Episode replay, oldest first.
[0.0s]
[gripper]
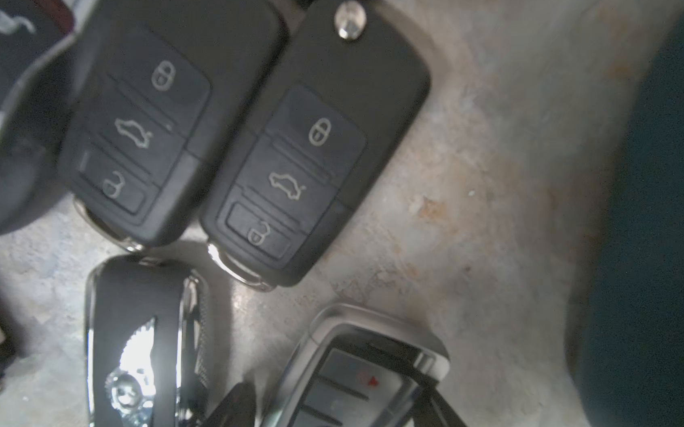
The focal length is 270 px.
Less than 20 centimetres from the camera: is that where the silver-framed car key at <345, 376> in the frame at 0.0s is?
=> Yes
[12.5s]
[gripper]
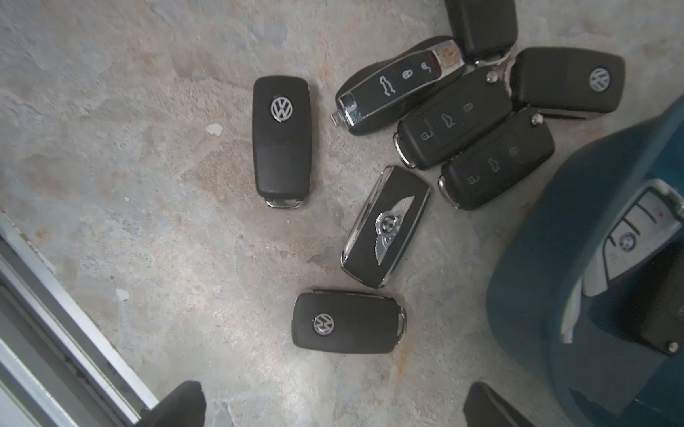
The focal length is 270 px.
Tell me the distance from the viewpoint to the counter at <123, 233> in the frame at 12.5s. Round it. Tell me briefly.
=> Roughly 17 centimetres from the viewpoint.
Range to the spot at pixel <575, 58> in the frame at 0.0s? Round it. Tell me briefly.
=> Somewhere near 8 centimetres.
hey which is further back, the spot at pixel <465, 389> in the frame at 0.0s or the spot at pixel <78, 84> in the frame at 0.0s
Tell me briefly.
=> The spot at pixel <465, 389> in the frame at 0.0s is deeper.
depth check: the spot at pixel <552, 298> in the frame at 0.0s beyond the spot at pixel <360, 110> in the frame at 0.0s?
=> Yes
